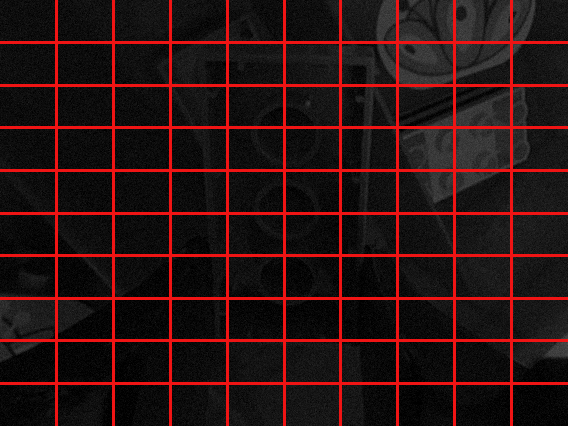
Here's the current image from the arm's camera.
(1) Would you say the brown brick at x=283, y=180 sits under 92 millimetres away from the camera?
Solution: No
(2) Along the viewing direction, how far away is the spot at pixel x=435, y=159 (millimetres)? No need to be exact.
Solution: 235
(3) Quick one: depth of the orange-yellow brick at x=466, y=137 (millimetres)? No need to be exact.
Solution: 237
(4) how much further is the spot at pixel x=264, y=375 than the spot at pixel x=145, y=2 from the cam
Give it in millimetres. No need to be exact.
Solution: 51
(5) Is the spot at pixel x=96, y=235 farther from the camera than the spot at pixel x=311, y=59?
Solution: Yes
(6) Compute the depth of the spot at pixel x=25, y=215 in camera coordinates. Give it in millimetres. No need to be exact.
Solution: 200
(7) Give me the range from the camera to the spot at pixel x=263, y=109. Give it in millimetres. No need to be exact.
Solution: 122
